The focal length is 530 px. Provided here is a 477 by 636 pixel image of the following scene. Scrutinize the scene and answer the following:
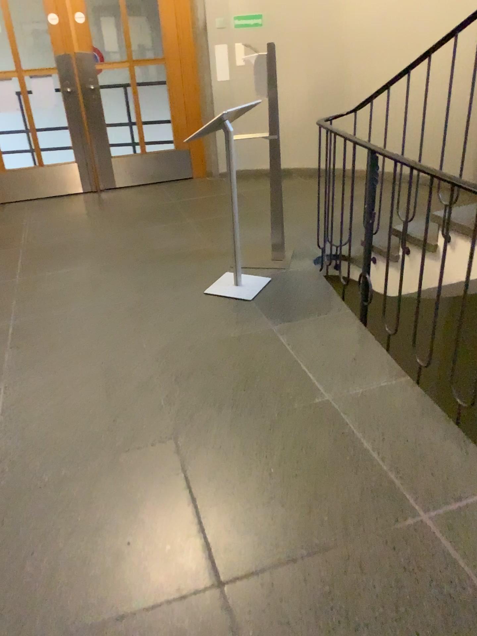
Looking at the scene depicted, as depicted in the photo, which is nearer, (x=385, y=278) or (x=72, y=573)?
(x=72, y=573)

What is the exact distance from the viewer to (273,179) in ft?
11.3

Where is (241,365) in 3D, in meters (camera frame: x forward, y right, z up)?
(2.55, 0.02, -0.26)

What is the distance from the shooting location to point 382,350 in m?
2.56

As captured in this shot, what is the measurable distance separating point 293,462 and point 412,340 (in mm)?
852

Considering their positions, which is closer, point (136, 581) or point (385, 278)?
point (136, 581)

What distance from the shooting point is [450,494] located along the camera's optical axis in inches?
70.0

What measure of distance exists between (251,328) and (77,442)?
112 centimetres

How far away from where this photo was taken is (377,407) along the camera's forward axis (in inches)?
86.9

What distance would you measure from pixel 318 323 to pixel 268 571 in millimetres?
1511

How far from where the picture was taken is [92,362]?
264cm

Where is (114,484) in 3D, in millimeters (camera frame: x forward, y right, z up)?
(1902, -445, -627)

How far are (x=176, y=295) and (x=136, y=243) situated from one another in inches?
41.1

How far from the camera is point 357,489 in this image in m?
1.82

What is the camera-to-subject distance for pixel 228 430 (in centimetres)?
214

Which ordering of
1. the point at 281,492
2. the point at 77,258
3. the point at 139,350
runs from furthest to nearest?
the point at 77,258, the point at 139,350, the point at 281,492

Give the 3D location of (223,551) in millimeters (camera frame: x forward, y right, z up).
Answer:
(1639, -43, -750)

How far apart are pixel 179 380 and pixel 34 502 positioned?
0.83 meters

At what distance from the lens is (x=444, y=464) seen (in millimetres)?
1891

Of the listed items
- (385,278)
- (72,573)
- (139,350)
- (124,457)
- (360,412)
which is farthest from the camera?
(385,278)

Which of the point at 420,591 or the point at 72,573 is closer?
the point at 420,591

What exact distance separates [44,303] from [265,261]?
147 centimetres

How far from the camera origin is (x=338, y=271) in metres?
3.46
